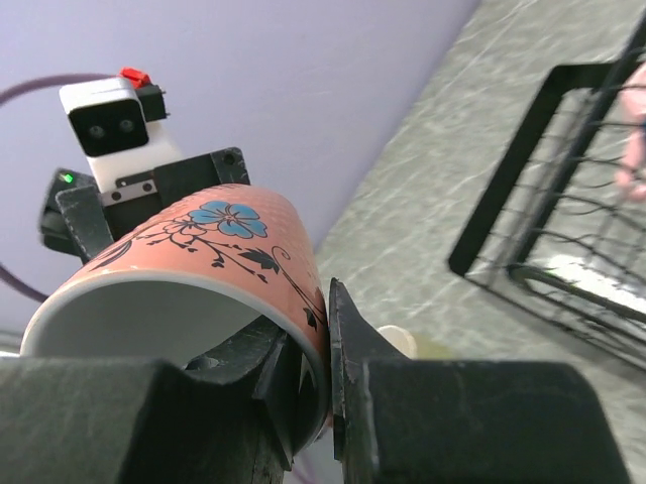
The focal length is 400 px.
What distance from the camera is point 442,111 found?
719 mm

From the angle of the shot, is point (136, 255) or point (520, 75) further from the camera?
point (520, 75)

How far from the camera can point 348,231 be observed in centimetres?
79.6

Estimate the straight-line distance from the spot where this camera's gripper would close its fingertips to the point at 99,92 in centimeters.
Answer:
19.8

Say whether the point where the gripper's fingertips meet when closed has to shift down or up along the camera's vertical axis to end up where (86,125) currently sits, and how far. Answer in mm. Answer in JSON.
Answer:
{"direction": "up", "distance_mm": 89}

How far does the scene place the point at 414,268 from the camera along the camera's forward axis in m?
0.625

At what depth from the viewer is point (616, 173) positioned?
43.8 centimetres

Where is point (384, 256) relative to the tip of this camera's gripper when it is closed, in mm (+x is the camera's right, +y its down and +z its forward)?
(97, 11, 539)

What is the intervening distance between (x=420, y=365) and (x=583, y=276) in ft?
1.526

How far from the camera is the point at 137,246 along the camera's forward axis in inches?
3.92

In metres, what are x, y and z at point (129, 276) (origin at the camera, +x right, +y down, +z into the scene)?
(-0.045, 0.008, 0.089)

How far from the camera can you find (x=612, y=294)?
0.391m

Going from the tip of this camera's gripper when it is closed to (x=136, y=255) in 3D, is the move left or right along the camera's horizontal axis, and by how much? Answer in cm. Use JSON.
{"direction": "left", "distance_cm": 4.1}

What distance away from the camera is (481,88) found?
664mm

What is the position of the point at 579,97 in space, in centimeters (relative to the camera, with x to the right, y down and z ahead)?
(32.0, -18.3, 50.5)

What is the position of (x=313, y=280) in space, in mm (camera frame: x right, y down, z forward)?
(-6, 13, 128)

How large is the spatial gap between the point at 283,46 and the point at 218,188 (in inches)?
23.60

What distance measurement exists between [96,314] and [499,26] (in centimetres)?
78.9

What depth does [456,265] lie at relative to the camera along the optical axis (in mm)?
498

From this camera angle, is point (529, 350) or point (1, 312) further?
point (1, 312)

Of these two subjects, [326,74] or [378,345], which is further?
[326,74]

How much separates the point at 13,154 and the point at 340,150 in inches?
21.21

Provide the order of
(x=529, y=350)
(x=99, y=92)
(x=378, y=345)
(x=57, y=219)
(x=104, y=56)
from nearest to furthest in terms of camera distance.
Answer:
(x=378, y=345)
(x=99, y=92)
(x=57, y=219)
(x=529, y=350)
(x=104, y=56)

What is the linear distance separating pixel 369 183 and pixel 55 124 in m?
0.543

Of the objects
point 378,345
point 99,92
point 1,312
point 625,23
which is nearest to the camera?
point 378,345

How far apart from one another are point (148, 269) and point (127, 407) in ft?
0.203

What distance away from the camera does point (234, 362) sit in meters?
0.074
